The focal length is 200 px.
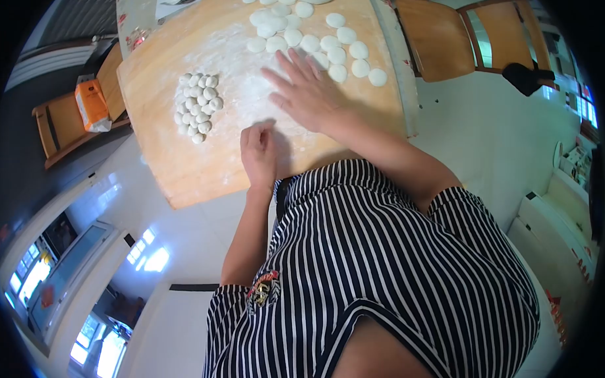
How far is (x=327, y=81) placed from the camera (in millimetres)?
395

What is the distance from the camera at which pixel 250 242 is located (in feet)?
1.19

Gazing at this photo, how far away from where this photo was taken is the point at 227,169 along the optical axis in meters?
0.48

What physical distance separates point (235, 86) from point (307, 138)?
0.669 ft

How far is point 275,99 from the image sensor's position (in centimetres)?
32.9

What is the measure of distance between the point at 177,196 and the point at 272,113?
377 mm

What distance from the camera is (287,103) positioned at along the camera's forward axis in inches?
13.03

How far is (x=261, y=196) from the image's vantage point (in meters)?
0.39

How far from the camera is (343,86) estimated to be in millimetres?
388

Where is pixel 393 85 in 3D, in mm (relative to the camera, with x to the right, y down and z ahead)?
(205, -232, 379)

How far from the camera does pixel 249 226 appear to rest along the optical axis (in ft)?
1.23

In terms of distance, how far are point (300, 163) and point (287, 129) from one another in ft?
0.28

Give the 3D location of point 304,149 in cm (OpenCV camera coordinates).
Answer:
(0.5, -9.0, 45.8)

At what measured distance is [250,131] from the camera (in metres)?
0.39

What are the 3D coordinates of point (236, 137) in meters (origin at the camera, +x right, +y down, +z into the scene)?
(-0.155, -0.121, 0.449)
